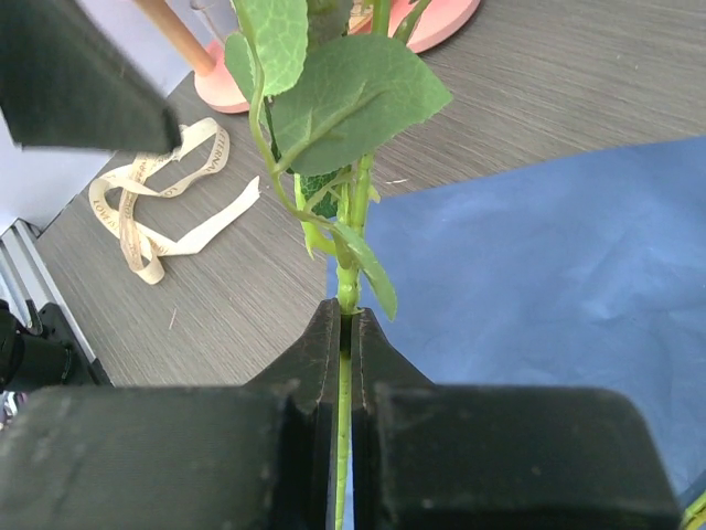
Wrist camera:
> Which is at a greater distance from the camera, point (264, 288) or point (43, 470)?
Seen from the camera, of point (264, 288) and point (43, 470) the further one is point (264, 288).
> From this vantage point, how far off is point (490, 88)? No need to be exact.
From the lens, point (490, 88) is about 0.45 metres away.
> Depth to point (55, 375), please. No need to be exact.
Point (55, 375) appears at a camera distance of 0.49 metres.
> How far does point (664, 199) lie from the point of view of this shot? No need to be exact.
Point (664, 199) has a depth from the camera of 0.35 metres.
